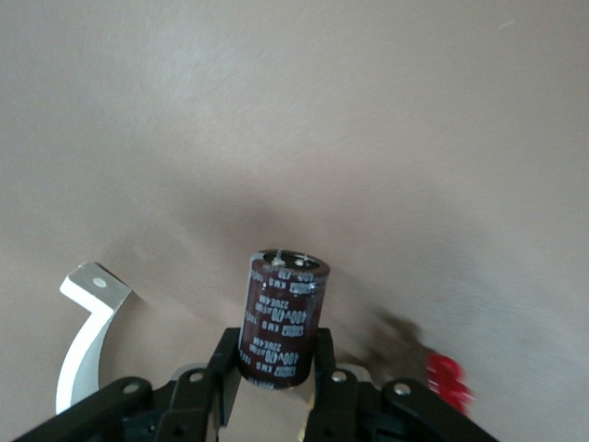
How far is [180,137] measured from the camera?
6.59 inches

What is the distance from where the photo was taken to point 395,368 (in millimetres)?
182

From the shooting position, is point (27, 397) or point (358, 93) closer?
point (358, 93)

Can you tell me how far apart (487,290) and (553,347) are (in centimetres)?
4.7

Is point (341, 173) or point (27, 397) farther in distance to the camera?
point (27, 397)

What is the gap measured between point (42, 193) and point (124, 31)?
85mm

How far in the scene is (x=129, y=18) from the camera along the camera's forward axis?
0.16 meters

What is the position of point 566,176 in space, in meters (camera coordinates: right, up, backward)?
(0.127, 0.021, -0.166)

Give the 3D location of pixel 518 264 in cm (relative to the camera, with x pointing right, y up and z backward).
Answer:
(10.9, -2.1, -17.3)

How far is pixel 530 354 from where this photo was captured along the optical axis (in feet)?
0.59

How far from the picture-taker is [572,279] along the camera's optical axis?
17.3cm

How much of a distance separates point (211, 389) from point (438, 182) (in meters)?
0.13

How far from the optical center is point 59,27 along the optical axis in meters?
0.16

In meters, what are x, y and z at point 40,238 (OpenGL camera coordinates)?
(-0.124, -0.009, -0.176)

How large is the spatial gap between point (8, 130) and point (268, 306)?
0.15 metres

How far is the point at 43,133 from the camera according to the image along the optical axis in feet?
0.55

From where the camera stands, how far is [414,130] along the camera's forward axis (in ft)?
0.54

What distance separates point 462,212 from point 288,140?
0.09m

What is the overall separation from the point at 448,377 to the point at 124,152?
0.18 metres

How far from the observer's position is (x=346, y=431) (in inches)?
3.48

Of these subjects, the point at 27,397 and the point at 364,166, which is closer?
the point at 364,166
